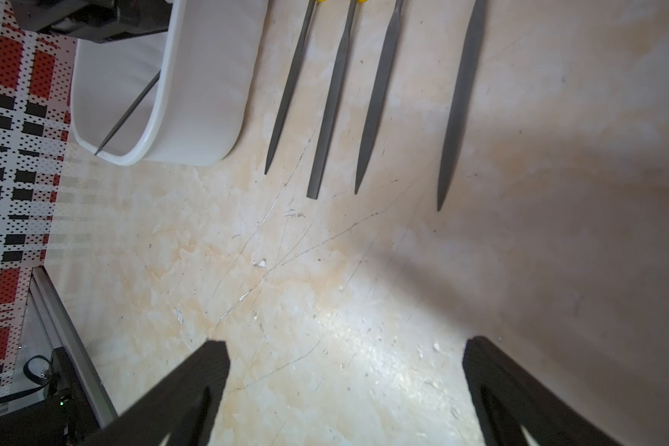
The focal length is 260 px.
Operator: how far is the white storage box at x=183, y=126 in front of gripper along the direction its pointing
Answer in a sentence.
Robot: I'd say 11.1 cm.
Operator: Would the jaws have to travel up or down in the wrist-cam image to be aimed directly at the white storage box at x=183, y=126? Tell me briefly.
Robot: In the picture, up.
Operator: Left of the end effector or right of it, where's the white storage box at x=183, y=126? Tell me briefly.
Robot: Left, that's it.
